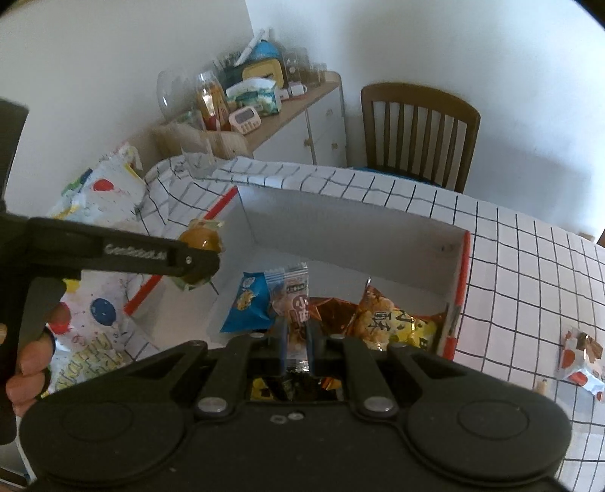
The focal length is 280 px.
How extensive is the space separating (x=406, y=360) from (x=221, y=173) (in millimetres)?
571

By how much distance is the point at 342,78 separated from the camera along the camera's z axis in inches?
35.34

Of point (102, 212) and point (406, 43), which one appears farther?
point (406, 43)

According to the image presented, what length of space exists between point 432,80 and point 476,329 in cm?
87.7

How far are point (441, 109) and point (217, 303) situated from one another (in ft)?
2.908

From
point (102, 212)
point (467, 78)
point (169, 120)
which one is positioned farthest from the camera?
point (467, 78)

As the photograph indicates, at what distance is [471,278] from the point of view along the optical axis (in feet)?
1.010

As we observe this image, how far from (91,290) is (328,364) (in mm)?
357

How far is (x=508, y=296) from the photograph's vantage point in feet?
0.913

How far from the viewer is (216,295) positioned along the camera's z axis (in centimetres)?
35.0

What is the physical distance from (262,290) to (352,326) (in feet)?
0.399

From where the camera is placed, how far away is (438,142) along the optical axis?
0.842 meters

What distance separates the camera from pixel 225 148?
58.7cm

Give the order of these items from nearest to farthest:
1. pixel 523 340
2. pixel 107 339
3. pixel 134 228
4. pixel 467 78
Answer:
pixel 523 340 < pixel 107 339 < pixel 134 228 < pixel 467 78

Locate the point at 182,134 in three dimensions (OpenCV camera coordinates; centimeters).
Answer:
(-24.4, -26.2, 51.8)

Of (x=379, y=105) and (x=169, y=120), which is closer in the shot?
(x=169, y=120)

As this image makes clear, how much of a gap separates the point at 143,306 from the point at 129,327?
5.32 inches

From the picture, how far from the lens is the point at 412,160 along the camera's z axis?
3.184ft

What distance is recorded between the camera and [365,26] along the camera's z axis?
69.6 cm

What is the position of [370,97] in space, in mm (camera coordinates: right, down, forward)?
(263, -581, 873)

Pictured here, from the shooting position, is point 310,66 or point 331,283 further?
point 310,66

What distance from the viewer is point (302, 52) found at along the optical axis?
86.7 centimetres

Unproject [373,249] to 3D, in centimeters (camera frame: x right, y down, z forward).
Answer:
(8.4, -0.9, 30.2)
